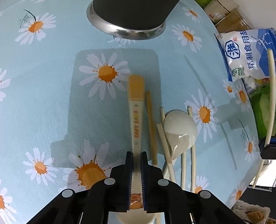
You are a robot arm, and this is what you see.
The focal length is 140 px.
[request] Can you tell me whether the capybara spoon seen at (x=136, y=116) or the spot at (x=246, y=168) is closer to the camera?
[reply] the capybara spoon seen at (x=136, y=116)
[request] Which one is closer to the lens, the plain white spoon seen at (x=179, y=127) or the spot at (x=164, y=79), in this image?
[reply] the plain white spoon seen at (x=179, y=127)
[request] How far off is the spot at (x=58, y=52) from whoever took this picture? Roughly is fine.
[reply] approx. 12 cm
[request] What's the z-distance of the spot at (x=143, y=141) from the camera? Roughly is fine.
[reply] approx. 13 cm
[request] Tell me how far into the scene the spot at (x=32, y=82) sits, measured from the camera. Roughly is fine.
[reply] approx. 11 cm
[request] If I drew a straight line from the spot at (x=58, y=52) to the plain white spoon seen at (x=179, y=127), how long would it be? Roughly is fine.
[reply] approx. 16 cm
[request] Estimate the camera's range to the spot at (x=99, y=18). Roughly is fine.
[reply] approx. 14 cm
